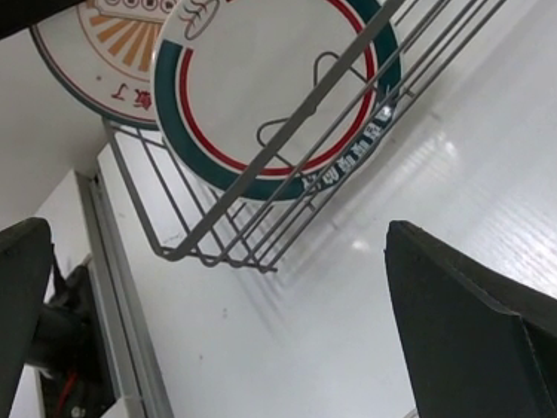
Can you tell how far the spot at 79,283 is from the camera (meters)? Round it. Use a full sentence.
The distance from the camera to the spot at 79,283 is 0.66 meters.
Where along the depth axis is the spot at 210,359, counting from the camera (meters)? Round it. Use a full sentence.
The range from the camera to the spot at 210,359 is 0.48 meters.
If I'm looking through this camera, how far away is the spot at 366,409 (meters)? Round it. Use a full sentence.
Along the camera's viewing axis, the spot at 366,409 is 0.37 meters out.
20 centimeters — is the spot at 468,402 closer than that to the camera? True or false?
True.
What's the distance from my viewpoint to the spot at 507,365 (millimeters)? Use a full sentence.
From where the picture was taken, the spot at 507,365 is about 86 millimeters away.
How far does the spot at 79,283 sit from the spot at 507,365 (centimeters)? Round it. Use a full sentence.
The distance of the spot at 507,365 from the spot at 79,283 is about 63 centimeters.
